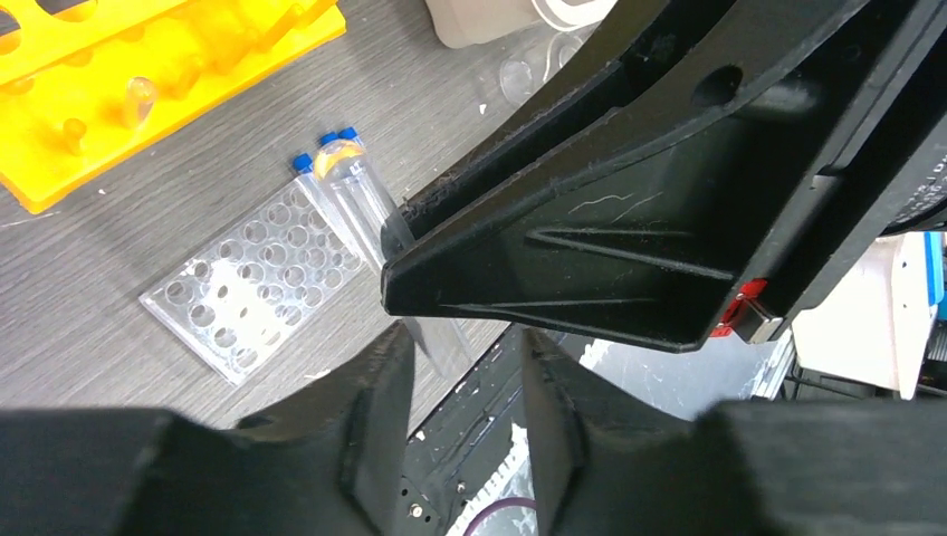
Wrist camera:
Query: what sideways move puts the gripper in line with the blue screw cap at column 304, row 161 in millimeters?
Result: 120 millimeters left
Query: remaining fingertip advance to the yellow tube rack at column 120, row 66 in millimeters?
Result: approximately 184 millimeters
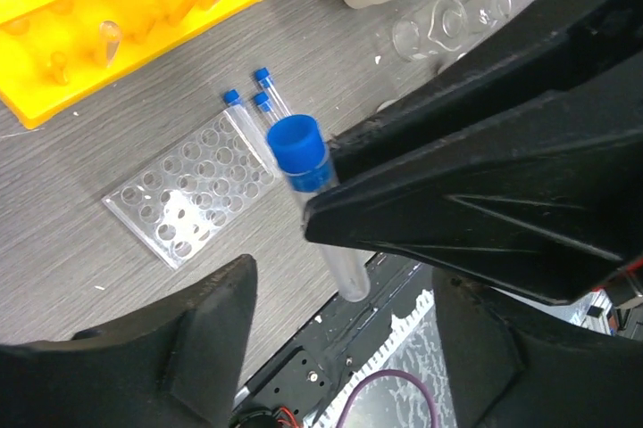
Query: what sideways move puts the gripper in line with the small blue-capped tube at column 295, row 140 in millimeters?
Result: 9 millimeters left
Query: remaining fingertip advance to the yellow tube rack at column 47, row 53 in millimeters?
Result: approximately 177 millimeters
